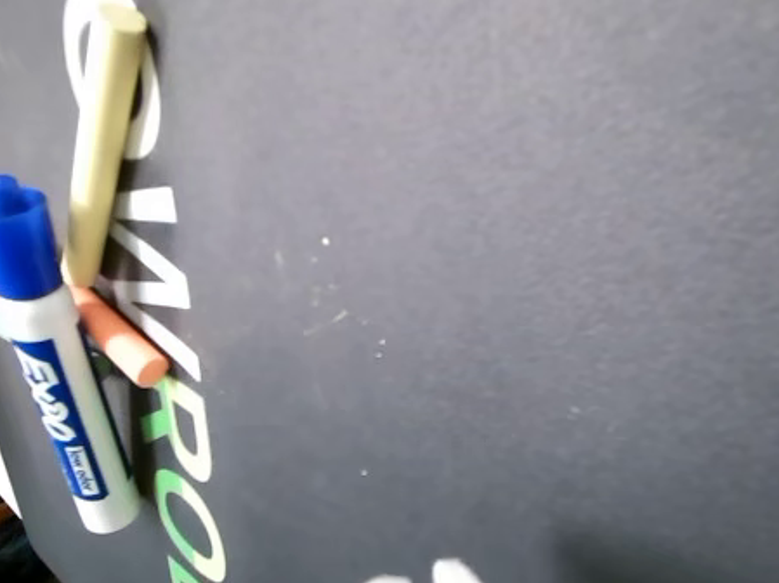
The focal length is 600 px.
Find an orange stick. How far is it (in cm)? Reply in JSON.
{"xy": [124, 344], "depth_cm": 16.0}
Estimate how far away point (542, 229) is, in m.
0.08
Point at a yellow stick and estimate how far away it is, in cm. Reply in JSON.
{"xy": [103, 143], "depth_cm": 13.2}
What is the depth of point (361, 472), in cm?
12.2
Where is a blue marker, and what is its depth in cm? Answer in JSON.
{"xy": [51, 360], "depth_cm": 15.6}
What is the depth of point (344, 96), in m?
0.09
